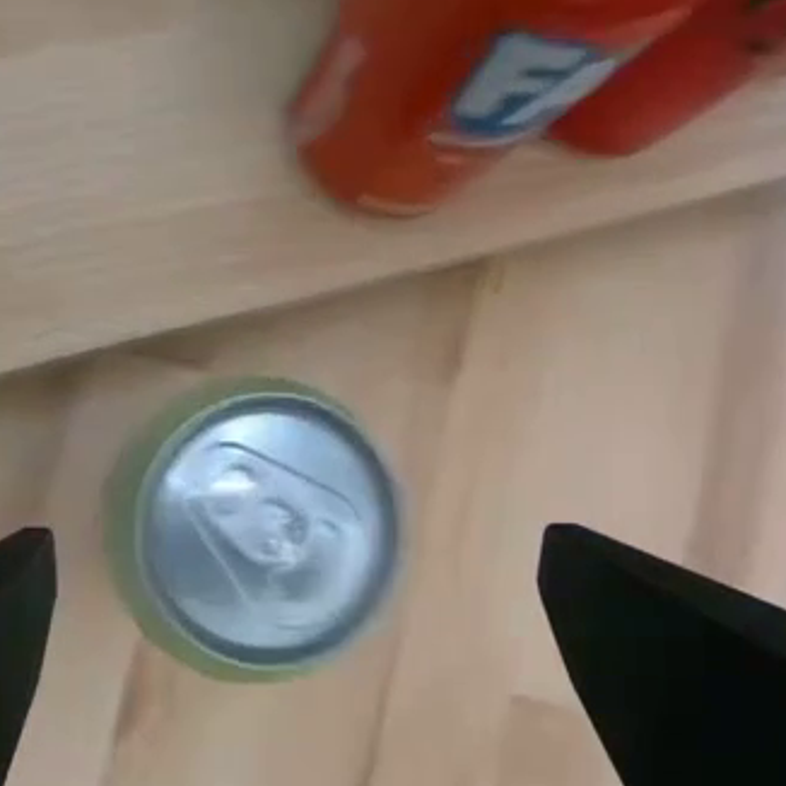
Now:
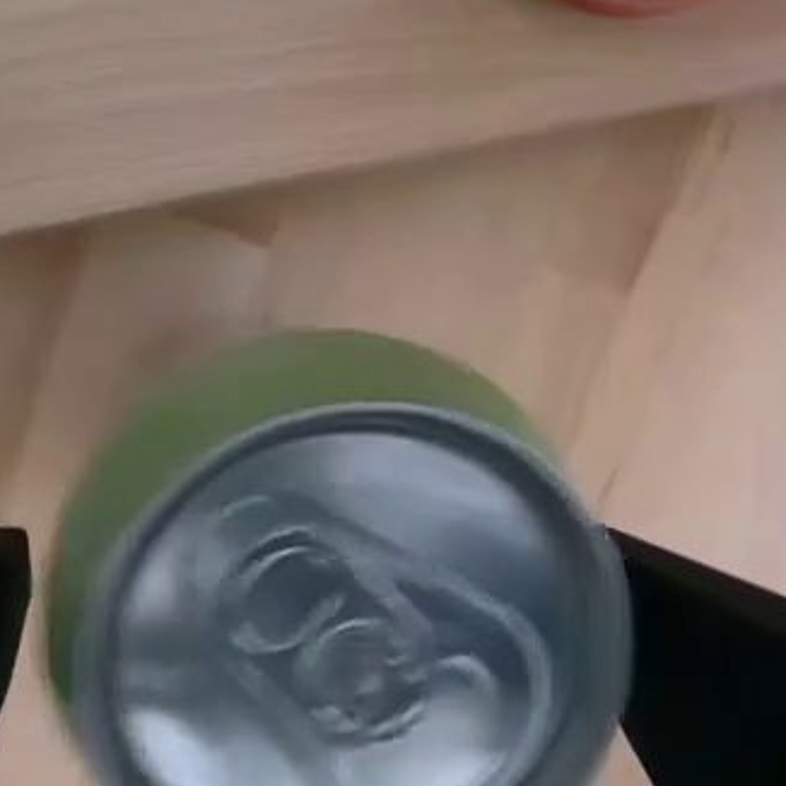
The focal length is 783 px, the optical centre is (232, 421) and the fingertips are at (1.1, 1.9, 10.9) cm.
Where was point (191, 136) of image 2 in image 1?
[157, 297]
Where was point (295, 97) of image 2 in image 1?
[217, 272]
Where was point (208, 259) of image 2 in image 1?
[167, 381]
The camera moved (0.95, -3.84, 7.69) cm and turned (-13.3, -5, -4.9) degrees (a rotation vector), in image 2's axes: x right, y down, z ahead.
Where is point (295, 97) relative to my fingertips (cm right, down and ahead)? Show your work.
In image 1: (217, 272)
Lens distortion: small
With the camera's turn undone = (217, 272) rotated by (13.3, 5, 4.9) degrees = (309, 73)
Shift in y = 73 − 97 = -24 px
Pixels from centre = 73 − 421 = -348 px
Depth = (focal length × move down − pixels from centre × move ahead) ÷ shift = (783 × (-3.84) − (-348) × 7.69) ÷ (-24) = (-3006.72 − (-2676.12)) ÷ (-24) = -330.6 ÷ (-24) = 13.8 cm
Right of the camera = (x − centre x) × depth ÷ focal length = (295 − 232) × 13.8 ÷ 783 = 1.1 cm
Down from the camera = (y − centre y) × depth ÷ focal length = (97 − 421) × 13.8 ÷ 783 = -5.7 cm
From the fingertips = (right, down, depth) − fingertips = (1.1, -5.7, 13.8) − (1.1, 1.9, 10.9) = (0.0, -7.6, 2.9) cm
Between the fingers? no
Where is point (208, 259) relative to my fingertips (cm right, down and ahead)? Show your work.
In image 1: (167, 381)
Lens distortion: small
With the camera's turn undone = (167, 381) rotated by (13.3, 5, 4.9) degrees = (246, 191)
Shift in y = 191 − 259 = -68 px
Pixels from centre = 191 − 421 = -230 px
Depth = (focal length × move down − pixels from centre × move ahead) ÷ shift = (783 × (-3.84) − (-230) × 7.69) ÷ (-68) = (-3006.72 − (-1768.7)) ÷ (-68) = -1238.02 ÷ (-68) = 18.2 cm
Right of the camera = (x − centre x) × depth ÷ focal length = (208 − 232) × 18.2 ÷ 783 = -0.6 cm
Down from the camera = (y − centre y) × depth ÷ focal length = (259 − 421) × 18.2 ÷ 783 = -3.8 cm
From the fingertips = (right, down, depth) − fingertips = (-0.6, -3.8, 18.2) − (1.1, 1.9, 10.9) = (-1.7, -5.7, 7.3) cm
Between the fingers? no
